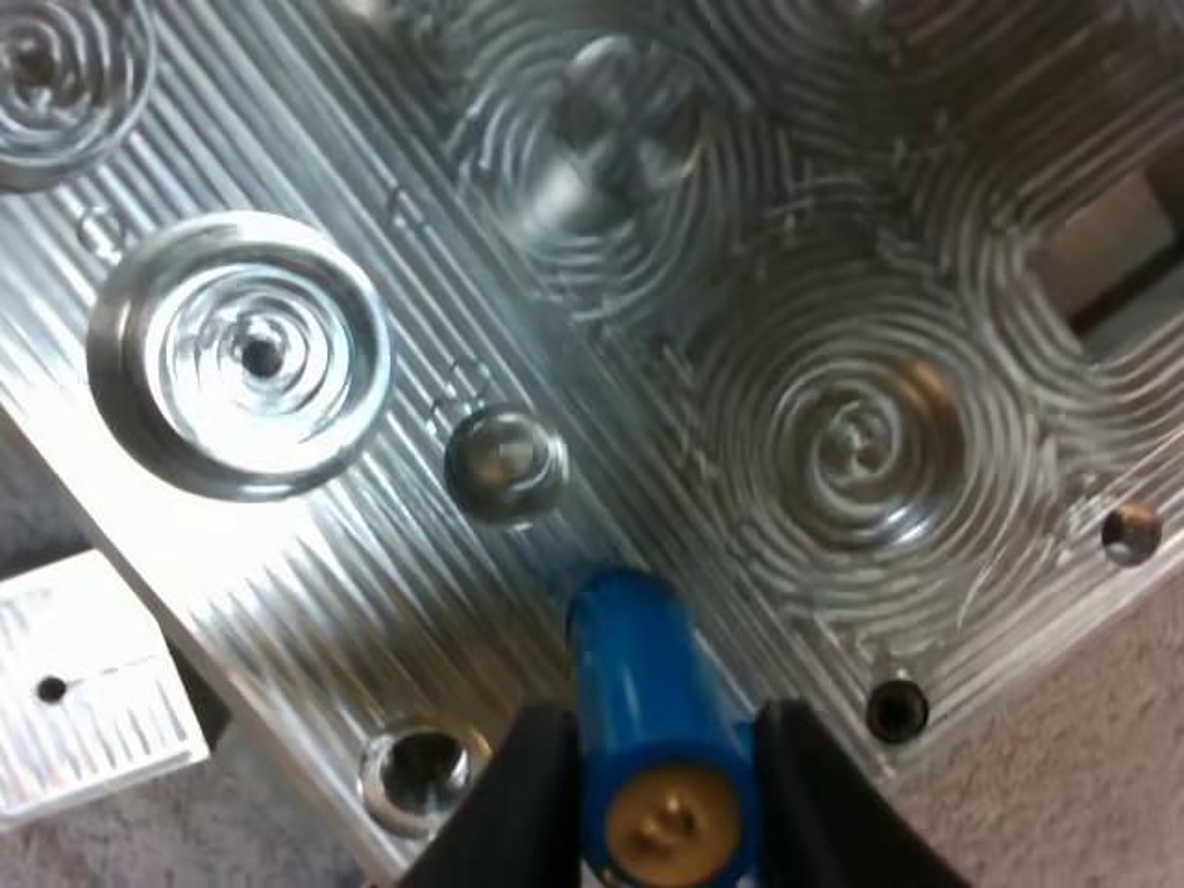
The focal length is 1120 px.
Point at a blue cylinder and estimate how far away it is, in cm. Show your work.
Position in the image: (672, 809)
Edges: (581, 734), (732, 725)
Size in the image = √((732 - 581)² + (734 - 725)²) = 151 px
Actual size ≈ 1.4 cm
Depth = focal length × actual size / size in the image = 1120 × 1.4 / 151 = 10.4 cm
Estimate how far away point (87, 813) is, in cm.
21.6
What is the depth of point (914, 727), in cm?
17.9
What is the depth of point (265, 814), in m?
0.22
